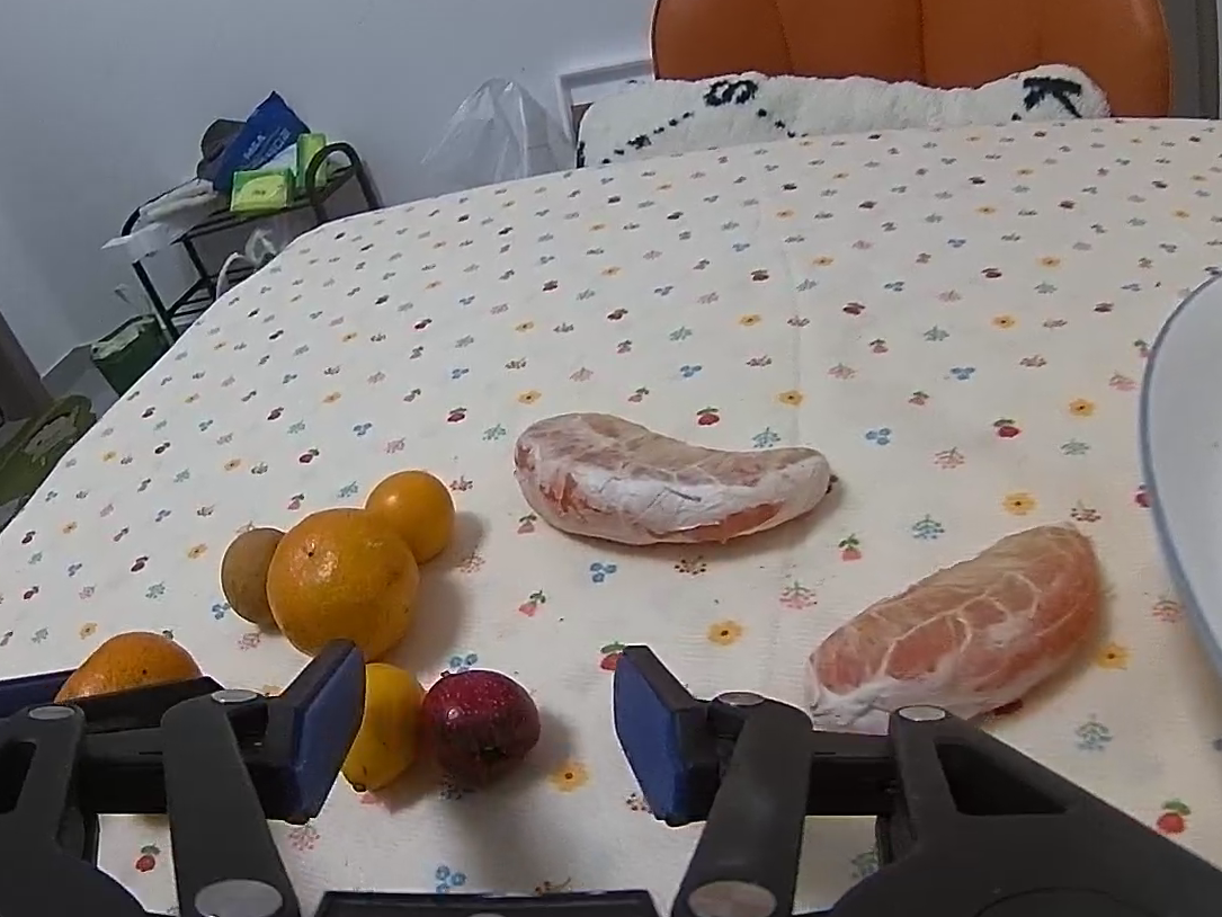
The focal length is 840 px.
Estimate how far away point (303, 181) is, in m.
1.722
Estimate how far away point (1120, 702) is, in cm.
12.9
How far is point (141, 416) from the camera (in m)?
0.387
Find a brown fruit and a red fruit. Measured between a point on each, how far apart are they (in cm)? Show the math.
Brown fruit: pixel (247, 561), depth ≈ 23.0 cm
Red fruit: pixel (484, 724), depth ≈ 16.5 cm
Offset in the image plane ≈ 7.2 cm
Depth offset = 23.0 − 16.5 = 6.5 cm
Straight-line distance = √(offset in the image plane² + depth offset²) = √(7.2² + 6.5²) = 9.7 cm
